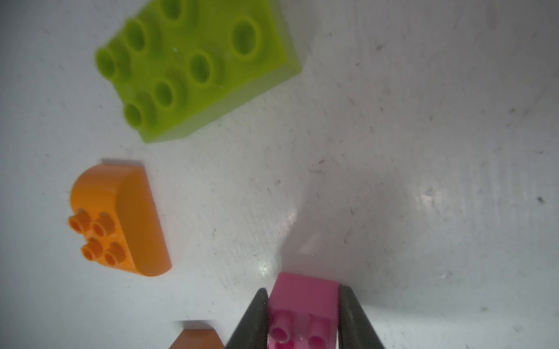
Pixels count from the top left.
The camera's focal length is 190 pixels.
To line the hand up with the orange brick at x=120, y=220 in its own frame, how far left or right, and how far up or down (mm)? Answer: 88 millimeters to the left, 30 millimeters up.
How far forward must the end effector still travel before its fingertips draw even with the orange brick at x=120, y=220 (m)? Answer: 0.014 meters.
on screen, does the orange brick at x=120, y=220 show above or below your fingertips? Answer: Above.
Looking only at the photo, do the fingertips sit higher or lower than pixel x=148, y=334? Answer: Higher.
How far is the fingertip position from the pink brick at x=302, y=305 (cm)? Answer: 1.5 centimeters.
